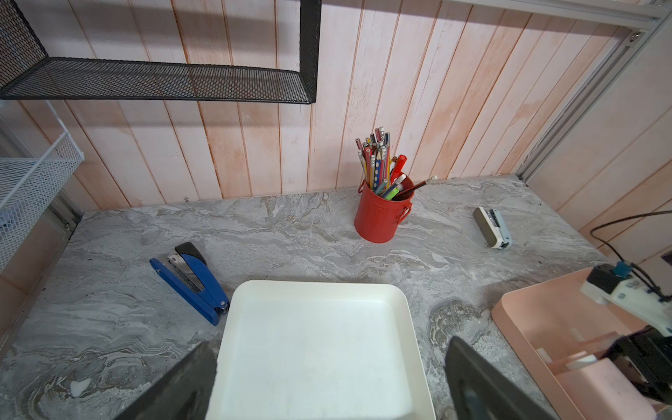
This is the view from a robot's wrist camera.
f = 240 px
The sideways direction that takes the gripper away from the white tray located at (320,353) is right.
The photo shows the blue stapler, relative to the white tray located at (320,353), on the left.
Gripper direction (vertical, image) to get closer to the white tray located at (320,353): down.
